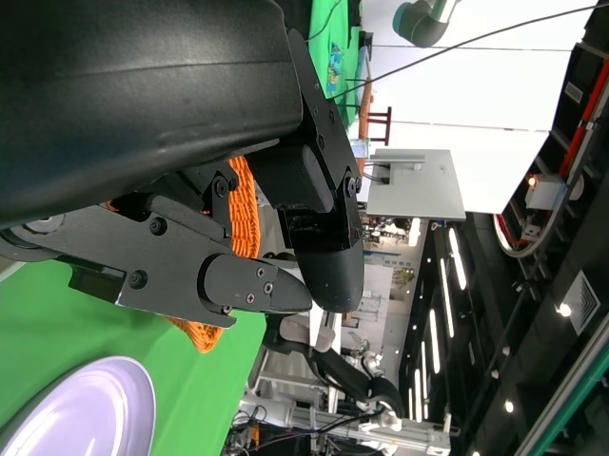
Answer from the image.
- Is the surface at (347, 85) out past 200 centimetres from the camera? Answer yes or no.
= no
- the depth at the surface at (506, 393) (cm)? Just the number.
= 496
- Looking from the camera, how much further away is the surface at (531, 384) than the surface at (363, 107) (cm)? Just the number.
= 340
